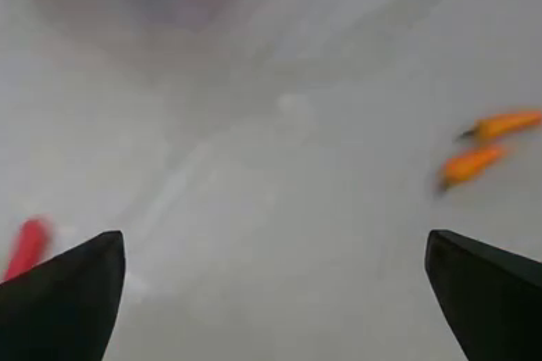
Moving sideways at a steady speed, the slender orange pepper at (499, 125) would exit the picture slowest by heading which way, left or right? left
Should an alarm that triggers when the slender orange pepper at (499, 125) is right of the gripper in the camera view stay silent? no
